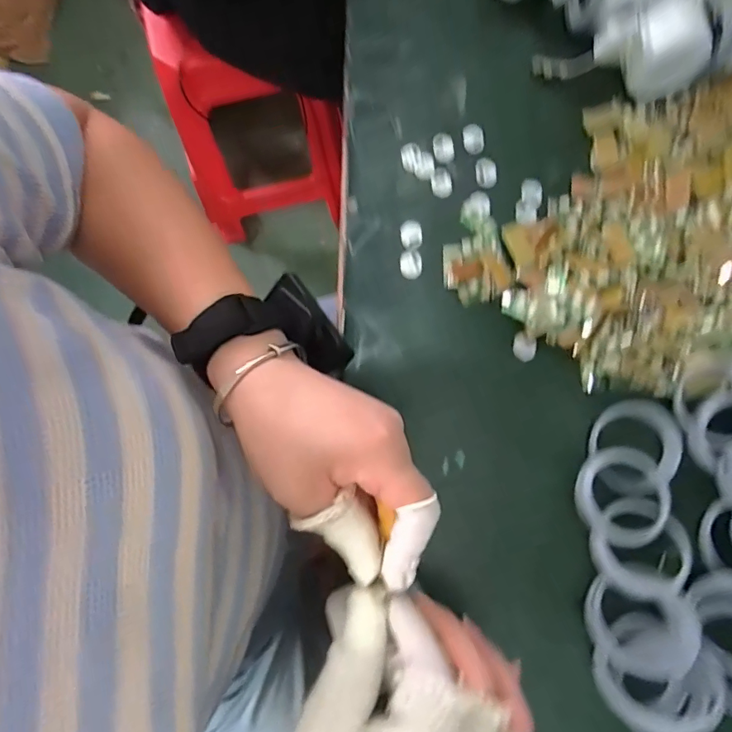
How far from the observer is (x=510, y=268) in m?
0.362

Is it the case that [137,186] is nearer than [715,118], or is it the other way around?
[137,186]

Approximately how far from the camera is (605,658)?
0.296m

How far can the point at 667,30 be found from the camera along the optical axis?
0.366 metres

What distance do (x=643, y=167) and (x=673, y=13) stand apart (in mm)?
116

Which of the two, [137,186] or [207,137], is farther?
[207,137]

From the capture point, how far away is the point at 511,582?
0.340 meters

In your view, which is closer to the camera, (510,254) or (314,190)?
(510,254)

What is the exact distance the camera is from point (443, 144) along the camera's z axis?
387 millimetres

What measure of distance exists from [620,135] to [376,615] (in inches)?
16.68

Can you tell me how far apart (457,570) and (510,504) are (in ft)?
0.213

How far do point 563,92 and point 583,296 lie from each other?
208 mm

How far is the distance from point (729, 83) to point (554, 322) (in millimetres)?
263

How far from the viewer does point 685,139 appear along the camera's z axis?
0.379 metres

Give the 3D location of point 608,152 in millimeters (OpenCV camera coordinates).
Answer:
(211, -186, 398)

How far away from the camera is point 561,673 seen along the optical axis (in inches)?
27.16

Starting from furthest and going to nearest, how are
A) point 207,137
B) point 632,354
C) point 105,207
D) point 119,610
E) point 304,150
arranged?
point 304,150 > point 207,137 > point 632,354 > point 105,207 > point 119,610

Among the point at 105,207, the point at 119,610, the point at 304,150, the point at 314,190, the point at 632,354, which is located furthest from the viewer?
the point at 304,150

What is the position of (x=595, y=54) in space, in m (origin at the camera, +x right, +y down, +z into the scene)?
(0.193, -0.262, 0.385)

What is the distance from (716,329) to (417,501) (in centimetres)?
29.0

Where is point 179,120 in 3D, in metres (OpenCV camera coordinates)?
(-0.349, -0.460, 0.858)

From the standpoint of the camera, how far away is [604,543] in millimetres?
308

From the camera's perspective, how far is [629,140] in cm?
39.4
